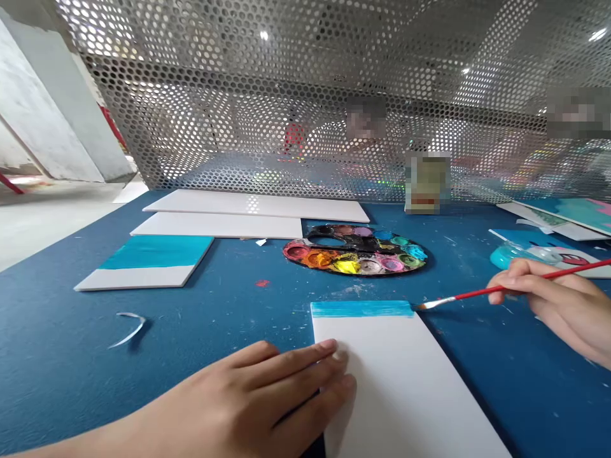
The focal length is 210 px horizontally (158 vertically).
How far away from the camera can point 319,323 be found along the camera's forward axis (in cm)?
19.4

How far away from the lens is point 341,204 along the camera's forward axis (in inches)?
18.33

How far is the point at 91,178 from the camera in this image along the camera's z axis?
94.37 inches

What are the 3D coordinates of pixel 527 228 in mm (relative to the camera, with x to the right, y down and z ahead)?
(517, -2, 437)

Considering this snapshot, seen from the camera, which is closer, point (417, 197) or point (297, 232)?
point (297, 232)

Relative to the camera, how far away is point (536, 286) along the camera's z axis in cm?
15.6

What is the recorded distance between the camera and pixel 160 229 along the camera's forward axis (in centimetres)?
32.6

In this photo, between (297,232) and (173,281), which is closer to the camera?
(173,281)

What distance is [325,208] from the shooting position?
440 millimetres

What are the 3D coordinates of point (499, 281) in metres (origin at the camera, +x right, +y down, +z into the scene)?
(0.192, 0.069, 0.187)

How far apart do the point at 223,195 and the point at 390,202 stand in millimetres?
392

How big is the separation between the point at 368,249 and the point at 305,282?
0.122m

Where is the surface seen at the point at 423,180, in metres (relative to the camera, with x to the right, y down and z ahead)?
(0.283, -0.154, 0.472)

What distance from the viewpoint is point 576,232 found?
39.8 cm

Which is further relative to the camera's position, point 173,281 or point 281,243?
point 281,243

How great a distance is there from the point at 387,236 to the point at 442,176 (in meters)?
0.287

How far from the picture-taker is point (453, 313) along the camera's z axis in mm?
214

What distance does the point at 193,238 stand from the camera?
312 millimetres

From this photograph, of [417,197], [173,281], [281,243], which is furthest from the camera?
[417,197]

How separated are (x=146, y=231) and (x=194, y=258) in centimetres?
11.2

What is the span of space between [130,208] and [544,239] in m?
0.796

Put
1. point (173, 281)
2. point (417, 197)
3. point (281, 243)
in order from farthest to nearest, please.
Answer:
point (417, 197)
point (281, 243)
point (173, 281)

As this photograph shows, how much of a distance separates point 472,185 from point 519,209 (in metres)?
0.144
